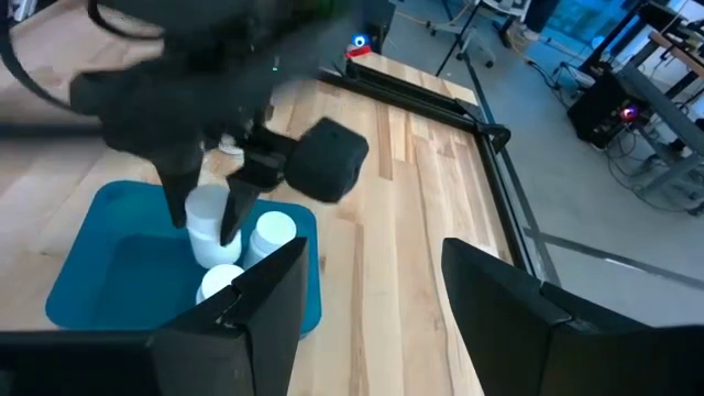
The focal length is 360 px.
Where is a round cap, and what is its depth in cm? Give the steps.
Position in the image: (275, 231)
Edges: (257, 246), (288, 216)
Apparent size = √((288 - 257)² + (246 - 216)²) = 43 px
Real size ≈ 3.8 cm
Depth = focal length × real size / apparent size = 360 × 3.8 / 43 = 31.8 cm
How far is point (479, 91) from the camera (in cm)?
302.4
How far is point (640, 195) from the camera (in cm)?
281.1
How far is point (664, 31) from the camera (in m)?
3.08
